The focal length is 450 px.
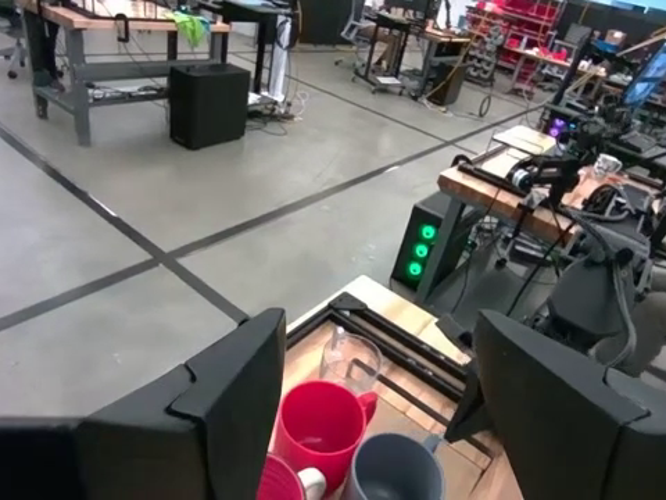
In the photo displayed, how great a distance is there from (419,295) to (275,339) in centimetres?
248.8

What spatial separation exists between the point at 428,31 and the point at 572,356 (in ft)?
21.187

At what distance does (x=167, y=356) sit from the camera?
1859mm

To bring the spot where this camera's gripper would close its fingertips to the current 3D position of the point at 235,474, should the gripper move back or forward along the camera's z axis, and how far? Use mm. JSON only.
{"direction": "back", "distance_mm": 38}

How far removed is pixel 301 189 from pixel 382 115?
2527 millimetres

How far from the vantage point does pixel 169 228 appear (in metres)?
2.636

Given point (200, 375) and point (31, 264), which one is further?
point (31, 264)

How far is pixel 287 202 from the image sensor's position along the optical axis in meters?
3.229

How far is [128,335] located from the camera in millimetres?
1910

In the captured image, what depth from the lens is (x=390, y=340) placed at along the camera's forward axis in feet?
2.915

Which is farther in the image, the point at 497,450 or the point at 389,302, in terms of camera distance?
the point at 389,302

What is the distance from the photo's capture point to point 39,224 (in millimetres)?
2418

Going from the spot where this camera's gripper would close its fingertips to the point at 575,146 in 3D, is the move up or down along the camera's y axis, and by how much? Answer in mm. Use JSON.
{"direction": "up", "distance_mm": 411}

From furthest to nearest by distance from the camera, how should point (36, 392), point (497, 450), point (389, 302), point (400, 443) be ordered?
1. point (36, 392)
2. point (389, 302)
3. point (497, 450)
4. point (400, 443)

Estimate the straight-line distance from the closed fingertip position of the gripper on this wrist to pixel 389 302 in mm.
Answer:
901

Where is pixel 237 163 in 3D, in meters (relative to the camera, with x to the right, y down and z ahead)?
(-0.751, -0.686, 3.592)

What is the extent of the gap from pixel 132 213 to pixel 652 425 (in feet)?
9.575

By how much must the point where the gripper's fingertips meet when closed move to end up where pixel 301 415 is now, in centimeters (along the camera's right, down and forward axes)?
(-4.7, 15.6, 36.8)

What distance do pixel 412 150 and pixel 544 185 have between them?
10.300 ft

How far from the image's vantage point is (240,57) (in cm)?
458.5

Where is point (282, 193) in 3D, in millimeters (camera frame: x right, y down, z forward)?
(-369, -411, 3317)

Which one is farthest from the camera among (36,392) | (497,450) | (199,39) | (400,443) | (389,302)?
(199,39)

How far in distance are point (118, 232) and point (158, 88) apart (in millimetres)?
1660

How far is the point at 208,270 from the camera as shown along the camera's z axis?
2.397 m

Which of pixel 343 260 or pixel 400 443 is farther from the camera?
pixel 343 260

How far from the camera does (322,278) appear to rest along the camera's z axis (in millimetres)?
2536

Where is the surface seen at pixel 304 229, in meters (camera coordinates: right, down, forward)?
(-0.183, -0.130, 2.941)
